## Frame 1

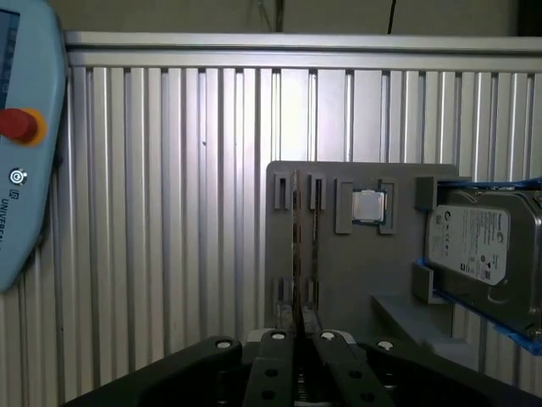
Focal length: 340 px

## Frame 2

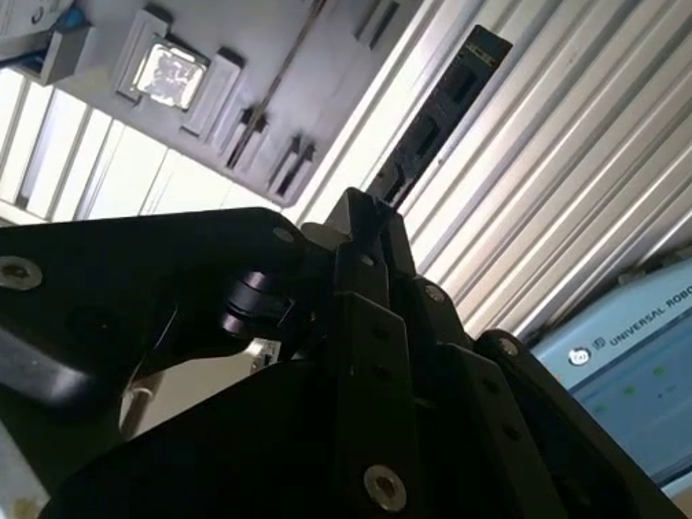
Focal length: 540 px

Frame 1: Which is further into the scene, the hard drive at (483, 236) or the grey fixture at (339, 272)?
the grey fixture

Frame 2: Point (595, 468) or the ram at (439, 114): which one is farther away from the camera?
the ram at (439, 114)

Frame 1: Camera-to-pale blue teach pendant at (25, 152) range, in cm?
32 cm

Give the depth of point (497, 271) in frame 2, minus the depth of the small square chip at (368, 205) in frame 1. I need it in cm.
7 cm

